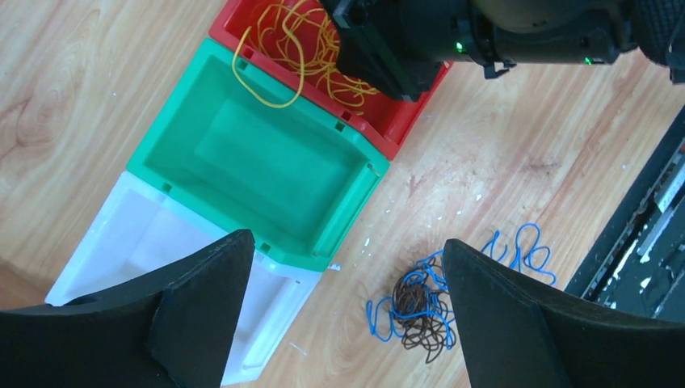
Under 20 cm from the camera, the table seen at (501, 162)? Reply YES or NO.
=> NO
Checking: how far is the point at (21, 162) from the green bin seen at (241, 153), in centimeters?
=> About 21.3 cm
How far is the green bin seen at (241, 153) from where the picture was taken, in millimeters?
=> About 345 mm
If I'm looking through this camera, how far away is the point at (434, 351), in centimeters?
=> About 37.0 cm
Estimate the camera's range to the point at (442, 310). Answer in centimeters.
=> About 35.1 cm
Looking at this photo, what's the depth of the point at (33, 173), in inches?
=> About 13.2 in
